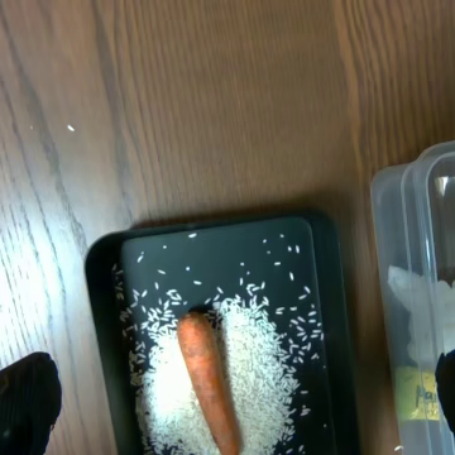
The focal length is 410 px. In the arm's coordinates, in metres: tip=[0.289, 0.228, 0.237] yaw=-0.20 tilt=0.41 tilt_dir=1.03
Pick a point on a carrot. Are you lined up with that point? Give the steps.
Carrot: pixel (196, 340)
Spot straight below the gripper: (201, 247)
Error right in the image: about -0.005 m
Error up in the image: about -0.069 m
Image right, in the arm's axes = (cos(yaw), sin(yaw)) = (cos(-0.20), sin(-0.20)) = (0.980, -0.199)
Image up, in the arm's axes = (-sin(yaw), cos(yaw)) = (0.199, 0.980)
Move = error right * image right + error up * image up = -0.005 * (0.980, -0.199) + (-0.069) * (0.199, 0.980) = (-0.019, -0.067) m
New position = tip + move = (0.289, 0.228) + (-0.019, -0.067) = (0.270, 0.161) m
Length of the move = sqrt((-0.019)^2 + (-0.067)^2) = 0.070 m
Lined up (within 0.02 m)? 0.070 >= 0.02, so no
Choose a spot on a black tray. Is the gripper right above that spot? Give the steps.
Black tray: pixel (226, 245)
Spot straight below the gripper: (201, 247)
Error right in the image: about 0.020 m
Error up in the image: about 0.001 m
Image right, in the arm's axes = (cos(yaw), sin(yaw)) = (cos(-0.20), sin(-0.20)) = (0.980, -0.199)
Image up, in the arm's axes = (-sin(yaw), cos(yaw)) = (0.199, 0.980)
Move = error right * image right + error up * image up = 0.020 * (0.980, -0.199) + 0.001 * (0.199, 0.980) = (0.020, -0.003) m
New position = tip + move = (0.289, 0.228) + (0.020, -0.003) = (0.309, 0.225) m
Length of the move = sqrt(0.020^2 + (-0.003)^2) = 0.02022 m
Lined up (within 0.02 m)? 0.02022 >= 0.02, so no
